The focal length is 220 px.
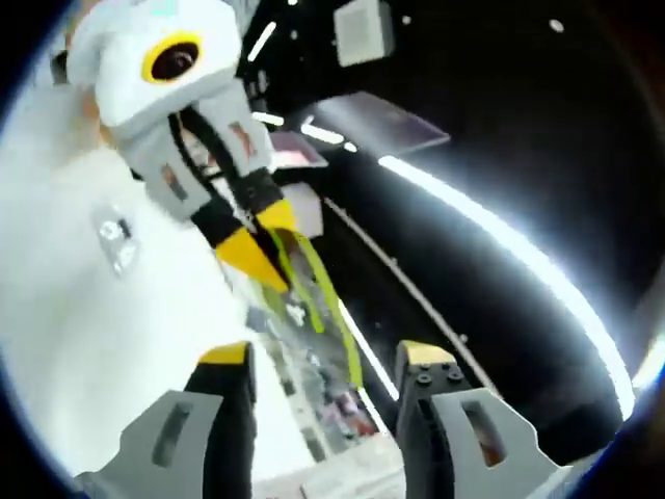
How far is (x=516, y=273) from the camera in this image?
1555mm

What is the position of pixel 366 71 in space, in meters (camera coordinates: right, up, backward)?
(0.528, 2.544, -2.381)

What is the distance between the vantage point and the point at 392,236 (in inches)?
134.14

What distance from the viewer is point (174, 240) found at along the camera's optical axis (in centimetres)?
29.4

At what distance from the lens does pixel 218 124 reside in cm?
8.8

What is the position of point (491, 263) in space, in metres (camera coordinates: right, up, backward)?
(1.689, -0.159, -1.837)

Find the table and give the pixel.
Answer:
(73, 312)

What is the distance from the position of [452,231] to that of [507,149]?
3.923 feet

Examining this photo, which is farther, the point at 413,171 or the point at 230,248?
the point at 413,171

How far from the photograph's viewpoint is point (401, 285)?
3308 millimetres

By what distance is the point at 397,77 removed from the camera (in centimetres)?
201.5

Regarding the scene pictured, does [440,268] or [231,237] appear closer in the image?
[231,237]

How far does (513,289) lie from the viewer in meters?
1.600

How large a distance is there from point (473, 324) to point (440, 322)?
443mm

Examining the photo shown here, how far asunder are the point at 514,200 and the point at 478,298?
120.1 centimetres

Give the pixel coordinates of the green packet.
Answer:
(317, 296)

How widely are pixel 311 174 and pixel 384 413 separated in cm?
608.9

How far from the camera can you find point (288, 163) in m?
0.671

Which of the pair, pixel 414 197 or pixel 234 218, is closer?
pixel 234 218
